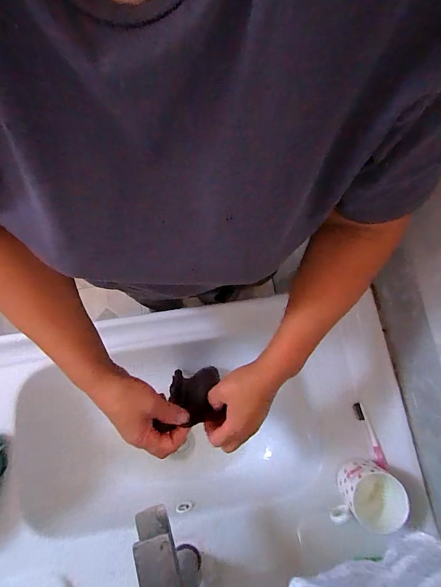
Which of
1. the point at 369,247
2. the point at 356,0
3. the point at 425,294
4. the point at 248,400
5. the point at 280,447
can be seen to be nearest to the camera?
the point at 356,0

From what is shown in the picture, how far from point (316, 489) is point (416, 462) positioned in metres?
0.172

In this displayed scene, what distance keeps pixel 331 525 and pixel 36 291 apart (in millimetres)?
554

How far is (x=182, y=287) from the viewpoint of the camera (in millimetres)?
329

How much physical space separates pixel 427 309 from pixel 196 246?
1.210 feet

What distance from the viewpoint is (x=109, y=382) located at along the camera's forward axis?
345mm

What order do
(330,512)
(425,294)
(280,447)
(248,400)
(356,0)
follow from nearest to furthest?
(356,0), (248,400), (425,294), (330,512), (280,447)

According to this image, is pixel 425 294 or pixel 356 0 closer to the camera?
pixel 356 0

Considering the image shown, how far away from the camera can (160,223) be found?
0.797ft

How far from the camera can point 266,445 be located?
0.592 metres

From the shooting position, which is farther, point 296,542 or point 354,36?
point 296,542

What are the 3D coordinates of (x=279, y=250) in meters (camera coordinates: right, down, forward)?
(0.054, -0.039, 0.276)

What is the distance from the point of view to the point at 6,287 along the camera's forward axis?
1.033ft

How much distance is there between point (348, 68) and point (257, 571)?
2.125 feet

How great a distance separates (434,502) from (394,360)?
0.221 meters

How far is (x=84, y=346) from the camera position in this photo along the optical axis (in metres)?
0.354

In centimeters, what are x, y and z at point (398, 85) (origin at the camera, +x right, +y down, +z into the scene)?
(9.6, -11.2, 16.4)

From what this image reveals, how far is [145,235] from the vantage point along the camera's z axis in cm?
25.2

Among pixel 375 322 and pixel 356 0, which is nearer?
pixel 356 0

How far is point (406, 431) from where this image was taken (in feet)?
1.717

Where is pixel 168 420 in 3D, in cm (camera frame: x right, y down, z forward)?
(-6.5, 15.8, 37.7)

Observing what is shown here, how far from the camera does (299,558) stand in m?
0.482

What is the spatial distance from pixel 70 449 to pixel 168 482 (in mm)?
198
